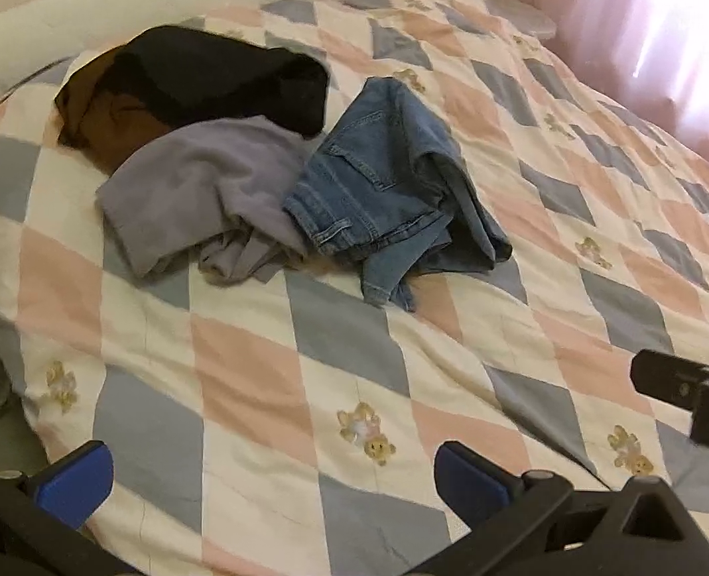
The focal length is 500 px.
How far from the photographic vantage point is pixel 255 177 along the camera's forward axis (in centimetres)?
58.9

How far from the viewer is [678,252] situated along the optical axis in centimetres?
81.4

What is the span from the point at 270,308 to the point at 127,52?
1.407 ft

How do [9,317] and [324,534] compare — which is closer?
[324,534]

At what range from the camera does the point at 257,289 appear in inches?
23.71

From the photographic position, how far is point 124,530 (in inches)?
16.28

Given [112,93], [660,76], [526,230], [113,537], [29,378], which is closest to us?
[113,537]

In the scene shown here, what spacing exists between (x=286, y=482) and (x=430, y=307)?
0.297 m

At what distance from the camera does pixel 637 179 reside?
94.5cm

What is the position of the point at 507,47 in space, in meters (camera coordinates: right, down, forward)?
(0.396, -0.596, 1.081)

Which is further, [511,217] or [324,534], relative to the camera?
[511,217]

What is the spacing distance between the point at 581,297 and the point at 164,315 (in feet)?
1.968

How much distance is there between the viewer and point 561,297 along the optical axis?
700 mm

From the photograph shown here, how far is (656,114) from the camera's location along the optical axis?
159.1cm

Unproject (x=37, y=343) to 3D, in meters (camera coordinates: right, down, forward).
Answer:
(-0.392, 0.065, 0.518)

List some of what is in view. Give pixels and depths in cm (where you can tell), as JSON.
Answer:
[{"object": "pink curtain", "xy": [682, 2]}, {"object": "black garment", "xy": [218, 75], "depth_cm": 65.0}]

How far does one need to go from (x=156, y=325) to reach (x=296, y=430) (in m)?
0.213

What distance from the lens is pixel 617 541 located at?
0.214 ft
